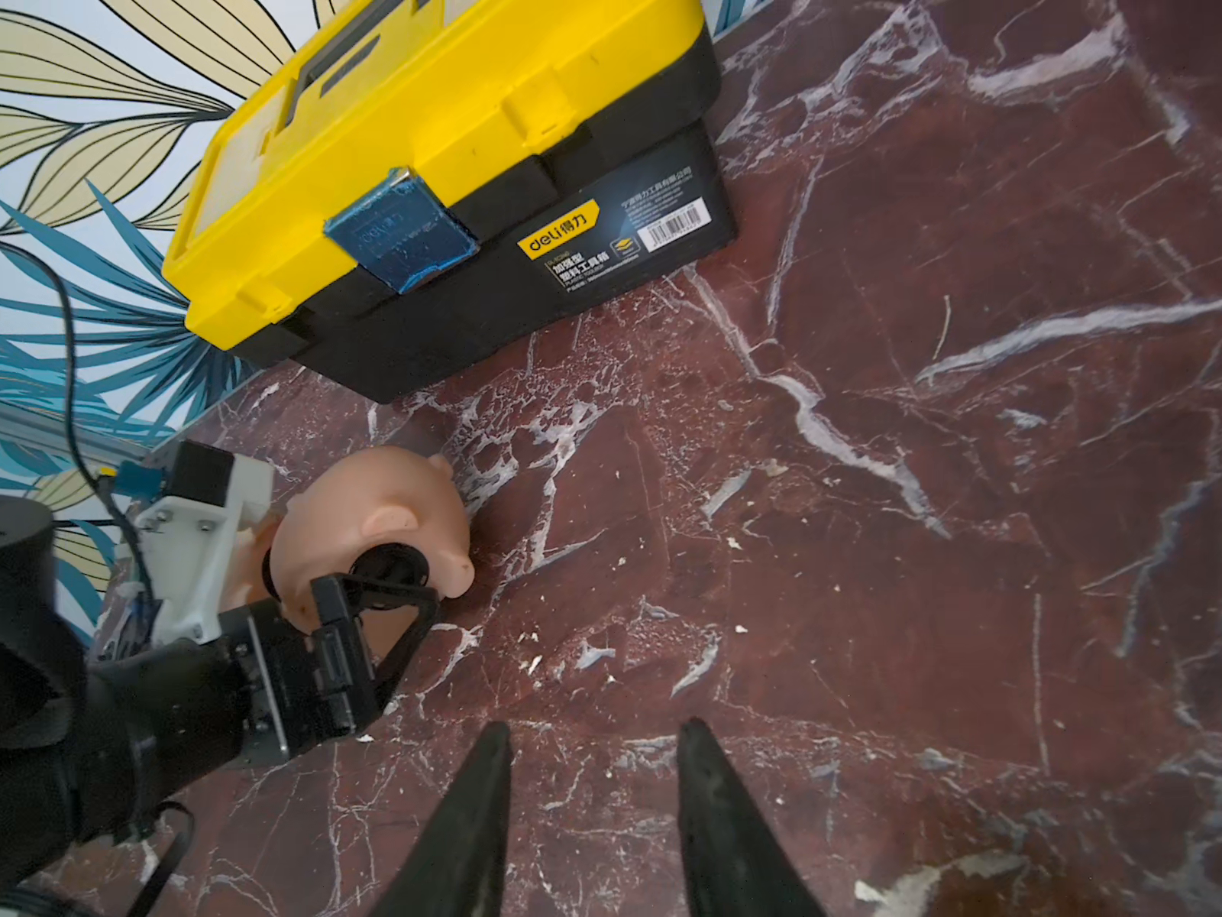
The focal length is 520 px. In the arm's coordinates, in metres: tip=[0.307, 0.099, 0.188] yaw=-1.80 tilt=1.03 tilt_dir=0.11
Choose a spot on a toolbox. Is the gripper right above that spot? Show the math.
Toolbox: at (456, 183)
Going straight down, the gripper lands at: (786, 742)
Gap right in the image ~ -0.094 m
Gap up in the image ~ 0.235 m
Image right, in the arm's axes = (cos(yaw), sin(yaw)) = (cos(-1.80), sin(-1.80)) = (-0.227, -0.974)
Image up, in the arm's axes = (-sin(yaw), cos(yaw)) = (0.974, -0.227)
Move = gap right * image right + gap up * image up = -0.094 * (-0.227, -0.974) + 0.235 * (0.974, -0.227) = (0.250, 0.038) m
Goal = tip + move = (0.307, 0.099) + (0.250, 0.038) = (0.557, 0.137) m
Distance to move = sqrt(0.250**2 + 0.038**2) = 0.253 m
Lined up (within 0.02 m)? 0.253 >= 0.02, so no
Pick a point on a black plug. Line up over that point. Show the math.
Black plug: at (389, 565)
Going straight down, the gripper lands at: (786, 742)
Gap right in the image ~ -0.185 m
Gap up in the image ~ 0.080 m
Image right, in the arm's axes = (cos(yaw), sin(yaw)) = (cos(-1.80), sin(-1.80)) = (-0.227, -0.974)
Image up, in the arm's axes = (-sin(yaw), cos(yaw)) = (0.974, -0.227)
Move = gap right * image right + gap up * image up = -0.185 * (-0.227, -0.974) + 0.080 * (0.974, -0.227) = (0.120, 0.162) m
Goal = tip + move = (0.307, 0.099) + (0.120, 0.162) = (0.427, 0.261) m
Distance to move = sqrt(0.120**2 + 0.162**2) = 0.202 m
Lined up to begin with (within 0.02 m)? 0.202 >= 0.02, so no
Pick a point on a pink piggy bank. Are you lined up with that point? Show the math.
Pink piggy bank: at (385, 500)
Going straight down, the gripper lands at: (786, 742)
Gap right in the image ~ -0.186 m
Gap up in the image ~ 0.114 m
Image right, in the arm's axes = (cos(yaw), sin(yaw)) = (cos(-1.80), sin(-1.80)) = (-0.227, -0.974)
Image up, in the arm's axes = (-sin(yaw), cos(yaw)) = (0.974, -0.227)
Move = gap right * image right + gap up * image up = -0.186 * (-0.227, -0.974) + 0.114 * (0.974, -0.227) = (0.153, 0.155) m
Goal = tip + move = (0.307, 0.099) + (0.153, 0.155) = (0.460, 0.254) m
Distance to move = sqrt(0.153**2 + 0.155**2) = 0.218 m
Lined up (within 0.02 m)? 0.218 >= 0.02, so no
